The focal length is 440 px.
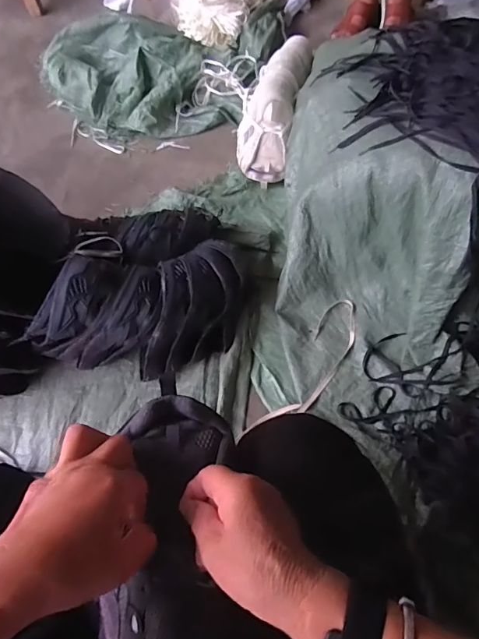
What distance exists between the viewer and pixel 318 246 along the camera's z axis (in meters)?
0.889

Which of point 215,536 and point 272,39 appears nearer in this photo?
point 215,536

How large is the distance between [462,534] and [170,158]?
1100 millimetres

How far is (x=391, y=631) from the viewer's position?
0.833 ft

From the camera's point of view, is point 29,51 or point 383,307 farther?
point 29,51

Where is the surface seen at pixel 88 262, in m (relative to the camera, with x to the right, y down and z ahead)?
(-0.261, -0.100, 0.776)

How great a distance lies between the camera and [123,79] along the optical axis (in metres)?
1.265

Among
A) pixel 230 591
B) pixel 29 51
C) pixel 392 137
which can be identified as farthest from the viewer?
pixel 29 51

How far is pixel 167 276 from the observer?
81.2 centimetres

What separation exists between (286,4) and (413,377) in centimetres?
144.9

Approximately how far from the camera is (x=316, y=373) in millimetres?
870

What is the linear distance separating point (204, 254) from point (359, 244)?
310 mm

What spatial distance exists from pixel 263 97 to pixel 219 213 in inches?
11.89

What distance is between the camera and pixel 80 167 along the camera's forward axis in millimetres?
1251

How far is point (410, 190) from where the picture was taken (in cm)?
73.1

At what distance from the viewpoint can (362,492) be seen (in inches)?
16.79

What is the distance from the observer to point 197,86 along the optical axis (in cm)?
129.7

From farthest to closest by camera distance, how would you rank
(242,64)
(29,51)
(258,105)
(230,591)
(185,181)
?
(29,51) > (242,64) > (185,181) > (258,105) > (230,591)

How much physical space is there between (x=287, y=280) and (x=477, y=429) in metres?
0.439

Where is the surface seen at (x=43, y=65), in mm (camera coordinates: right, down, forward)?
(-660, -858, 1495)

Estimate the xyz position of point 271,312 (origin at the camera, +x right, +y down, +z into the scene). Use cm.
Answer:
(6.9, -1.5, 94.6)

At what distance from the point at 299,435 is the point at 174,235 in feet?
1.894
